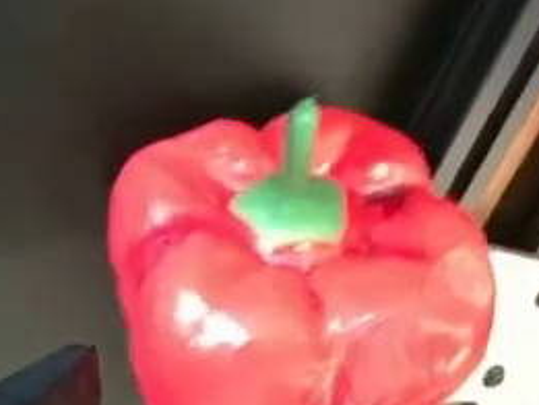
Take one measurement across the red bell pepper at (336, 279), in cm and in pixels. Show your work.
Physical size ≈ 6.3 cm
Endpoints: (129, 330), (485, 244)
Size in pixels = sqrt((485 - 129)^2 + (330 - 244)^2) = 366 px
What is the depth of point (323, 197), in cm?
11.1
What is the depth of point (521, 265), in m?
0.178
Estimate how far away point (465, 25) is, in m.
0.152
